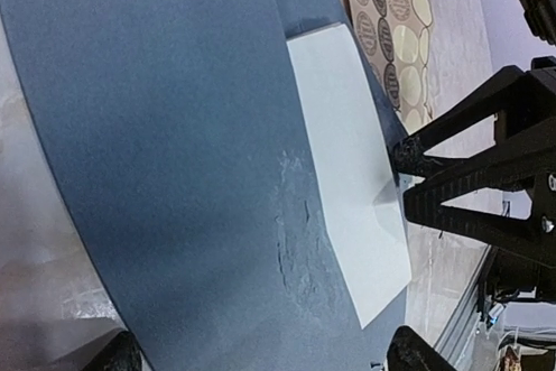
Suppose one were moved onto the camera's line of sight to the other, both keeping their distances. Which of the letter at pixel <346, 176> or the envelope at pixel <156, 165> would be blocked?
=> the letter
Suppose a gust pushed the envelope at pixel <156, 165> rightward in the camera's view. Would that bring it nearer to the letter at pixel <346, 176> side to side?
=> yes
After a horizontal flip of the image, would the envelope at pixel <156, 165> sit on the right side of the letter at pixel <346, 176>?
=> yes
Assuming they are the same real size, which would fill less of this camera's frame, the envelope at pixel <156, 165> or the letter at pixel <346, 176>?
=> the letter
